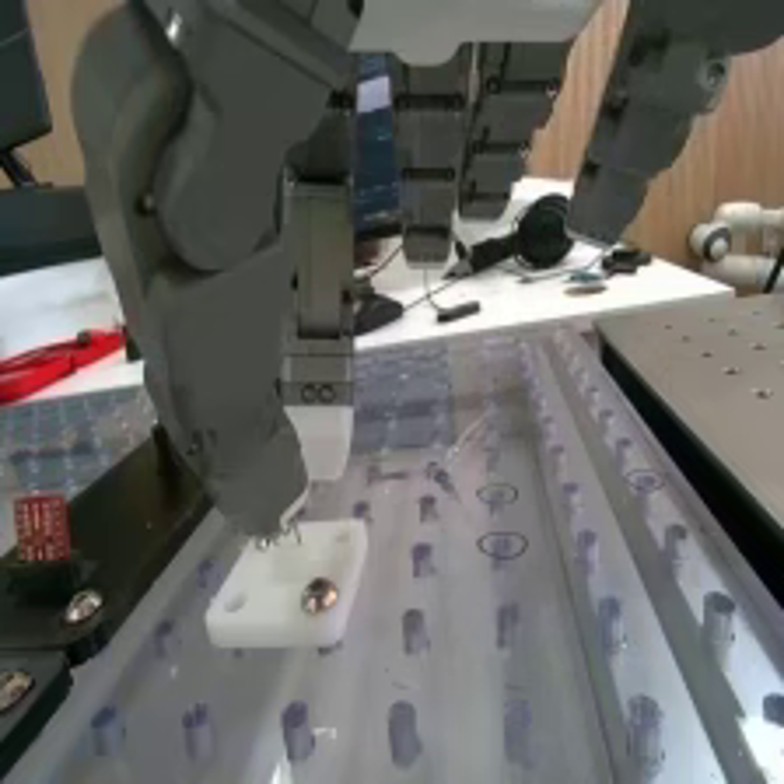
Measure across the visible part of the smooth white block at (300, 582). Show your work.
True size ≈ 4.0 cm
Edges: (225, 582), (358, 582)
Apparent size = 358 - 225 = 133 px
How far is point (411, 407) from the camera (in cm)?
25.0
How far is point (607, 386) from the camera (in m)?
0.226
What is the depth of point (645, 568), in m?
0.126
